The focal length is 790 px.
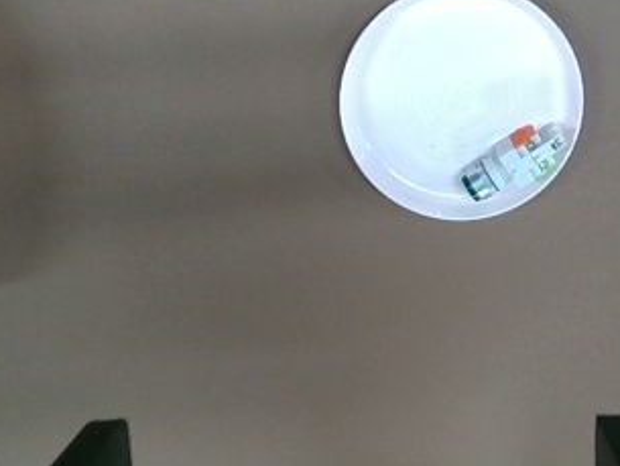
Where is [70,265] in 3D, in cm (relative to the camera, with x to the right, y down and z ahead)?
(-19.8, 2.5, 69.6)

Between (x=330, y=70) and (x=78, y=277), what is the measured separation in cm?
28.0

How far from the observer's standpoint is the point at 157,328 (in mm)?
707

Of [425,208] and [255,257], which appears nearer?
[425,208]

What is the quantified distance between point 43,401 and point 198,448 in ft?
0.465

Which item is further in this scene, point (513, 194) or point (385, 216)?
point (385, 216)

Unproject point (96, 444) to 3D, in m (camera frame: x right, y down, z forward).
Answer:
(-0.037, 0.036, 0.148)

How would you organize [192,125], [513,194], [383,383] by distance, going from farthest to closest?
1. [383,383]
2. [192,125]
3. [513,194]

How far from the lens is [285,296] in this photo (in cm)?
67.9

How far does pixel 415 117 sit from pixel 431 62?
0.045 meters

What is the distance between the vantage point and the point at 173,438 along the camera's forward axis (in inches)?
29.33

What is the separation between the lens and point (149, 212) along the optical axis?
66.9 cm

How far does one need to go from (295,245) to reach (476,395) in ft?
0.676

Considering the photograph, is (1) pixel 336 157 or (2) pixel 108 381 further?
(2) pixel 108 381

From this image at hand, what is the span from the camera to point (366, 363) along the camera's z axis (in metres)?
0.692

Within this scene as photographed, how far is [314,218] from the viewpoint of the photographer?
2.135 ft

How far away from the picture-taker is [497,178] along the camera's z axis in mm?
589

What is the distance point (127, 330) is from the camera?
71.2 centimetres

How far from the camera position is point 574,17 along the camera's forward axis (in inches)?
22.16

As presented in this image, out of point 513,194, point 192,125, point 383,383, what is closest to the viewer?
point 513,194

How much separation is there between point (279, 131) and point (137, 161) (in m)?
0.119

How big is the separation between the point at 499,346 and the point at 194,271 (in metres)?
0.265

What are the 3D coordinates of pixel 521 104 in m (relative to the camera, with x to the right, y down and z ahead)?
(0.163, -0.099, 0.588)
